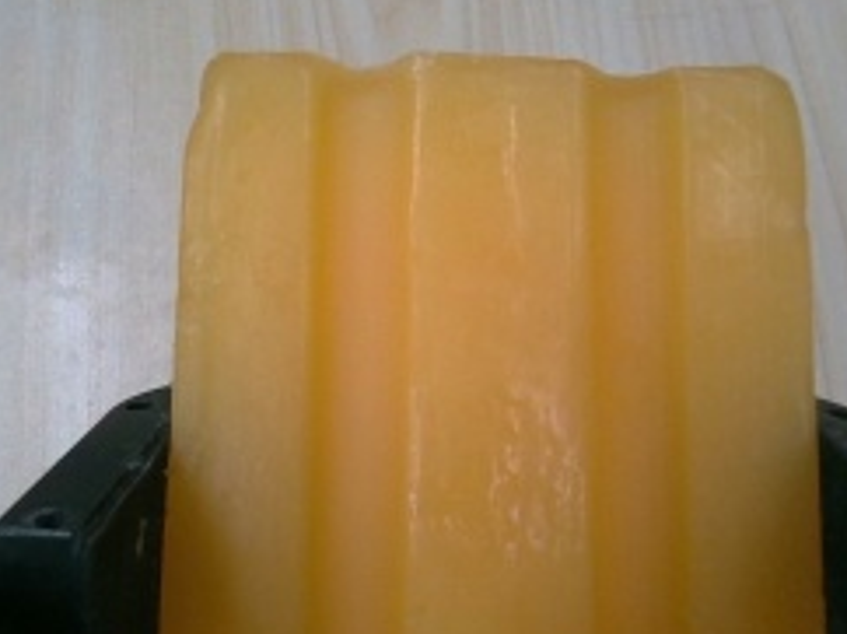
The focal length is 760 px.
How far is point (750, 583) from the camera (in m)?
0.076
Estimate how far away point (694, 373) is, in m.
0.078
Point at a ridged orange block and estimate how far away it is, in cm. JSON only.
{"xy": [491, 527], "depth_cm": 7.5}
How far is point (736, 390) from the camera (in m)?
0.078
